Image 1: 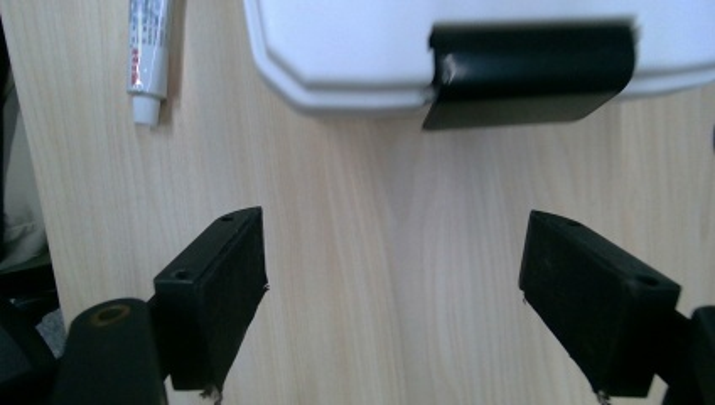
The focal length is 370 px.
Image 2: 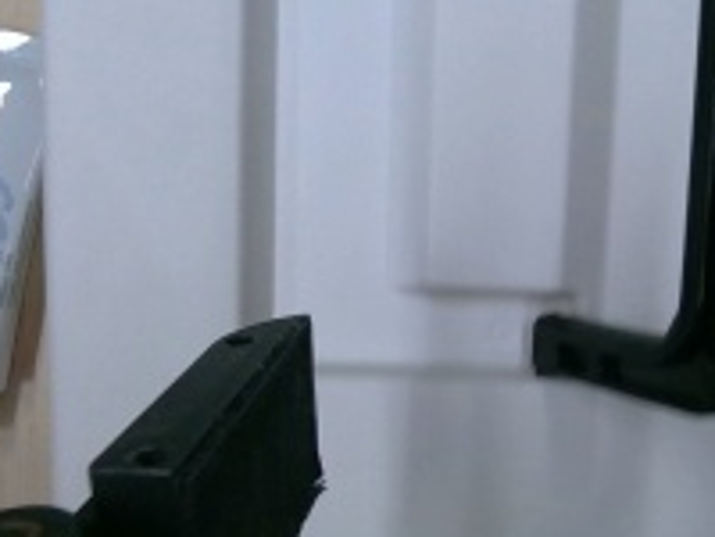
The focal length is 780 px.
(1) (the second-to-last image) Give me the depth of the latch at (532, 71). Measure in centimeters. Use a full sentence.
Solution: Seen from the camera, the latch at (532, 71) lies at a depth of 11.6 cm.
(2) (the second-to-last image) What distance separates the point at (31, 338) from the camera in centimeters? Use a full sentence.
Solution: Along the camera's viewing axis, the point at (31, 338) is 22.9 cm out.
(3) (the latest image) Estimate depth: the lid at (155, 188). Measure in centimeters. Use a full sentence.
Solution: The camera's distance to the lid at (155, 188) comes out to 14.0 cm.
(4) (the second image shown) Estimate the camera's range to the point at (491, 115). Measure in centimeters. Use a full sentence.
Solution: The estimated depth of the point at (491, 115) from the camera is 13.6 cm.
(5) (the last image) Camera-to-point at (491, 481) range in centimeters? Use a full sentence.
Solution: The camera is separated from the point at (491, 481) by 13.9 cm.
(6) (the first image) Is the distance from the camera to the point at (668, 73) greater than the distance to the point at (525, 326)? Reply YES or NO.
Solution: NO
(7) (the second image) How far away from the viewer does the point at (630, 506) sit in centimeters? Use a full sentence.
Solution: The distance from the camera to the point at (630, 506) is 13.7 cm.
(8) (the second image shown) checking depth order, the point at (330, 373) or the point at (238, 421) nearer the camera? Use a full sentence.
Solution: Of the point at (330, 373) and the point at (238, 421), nearest the camera position is the point at (238, 421).
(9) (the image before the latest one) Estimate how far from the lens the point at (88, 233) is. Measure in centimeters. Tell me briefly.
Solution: The point at (88, 233) is at a depth of 24.3 cm.
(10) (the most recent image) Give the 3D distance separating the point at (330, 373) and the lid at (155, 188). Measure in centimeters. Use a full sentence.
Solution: The point at (330, 373) and the lid at (155, 188) are 4.3 cm apart.
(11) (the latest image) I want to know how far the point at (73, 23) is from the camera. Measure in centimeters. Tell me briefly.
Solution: The depth at the point at (73, 23) is 13.9 cm.
